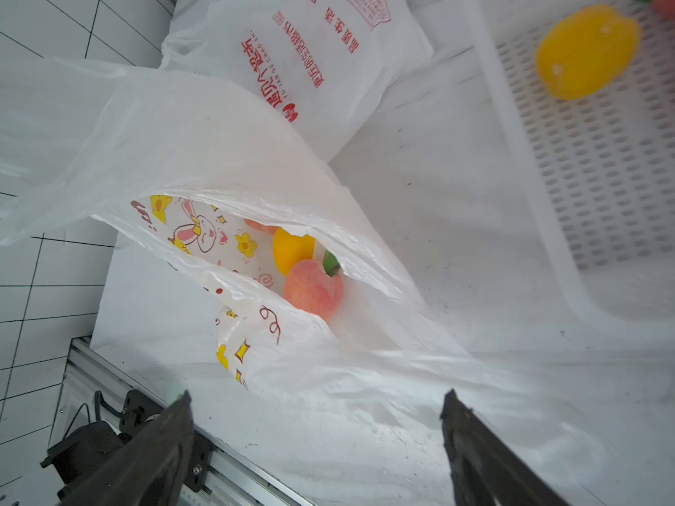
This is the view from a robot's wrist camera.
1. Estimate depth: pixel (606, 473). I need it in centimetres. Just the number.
27.8
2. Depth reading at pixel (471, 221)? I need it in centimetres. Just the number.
33.6
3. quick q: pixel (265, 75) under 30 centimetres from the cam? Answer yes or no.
No.
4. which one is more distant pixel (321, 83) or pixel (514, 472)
pixel (321, 83)
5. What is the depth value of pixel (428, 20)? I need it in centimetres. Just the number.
37.7
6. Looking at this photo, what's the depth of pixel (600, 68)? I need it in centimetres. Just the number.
26.9
